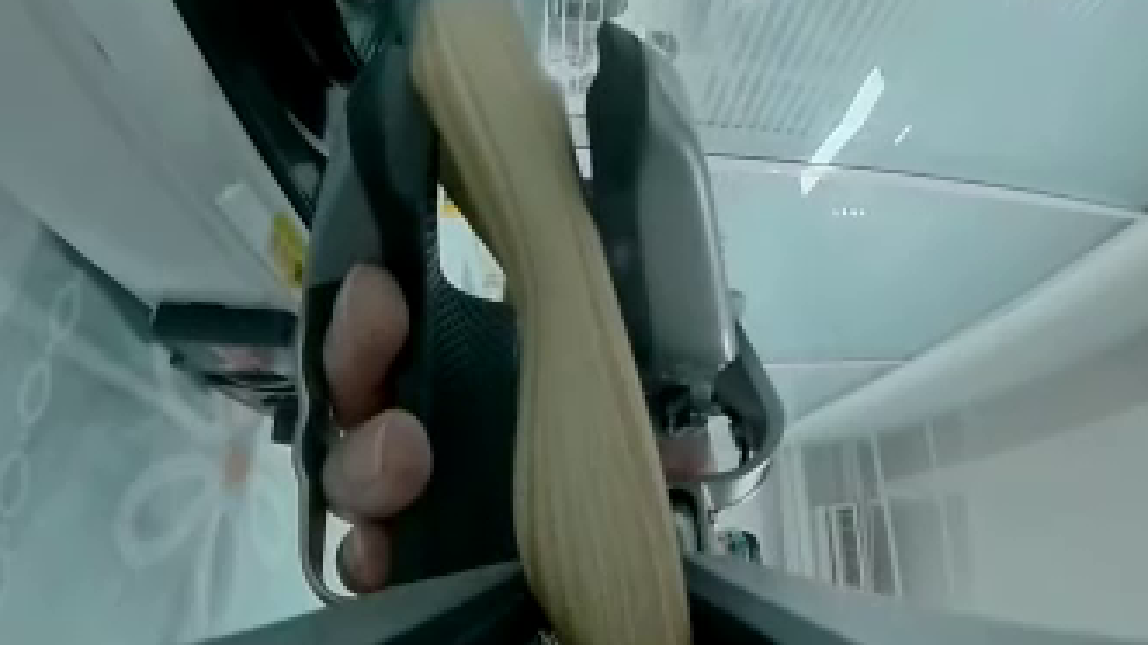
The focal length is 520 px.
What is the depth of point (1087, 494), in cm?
181.3
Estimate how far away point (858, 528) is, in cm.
318.6
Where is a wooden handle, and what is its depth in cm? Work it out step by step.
Location: (594, 535)
Edge pixels: (515, 478), (654, 449)
Span in pixels = sqrt((654 - 515)**2 + (478 - 449)**2) = 142 px
Physical span ~ 2.4 cm
Depth = focal length * physical span / span in pixels = 520 * 2.4 / 142 = 8.8 cm
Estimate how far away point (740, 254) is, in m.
1.108
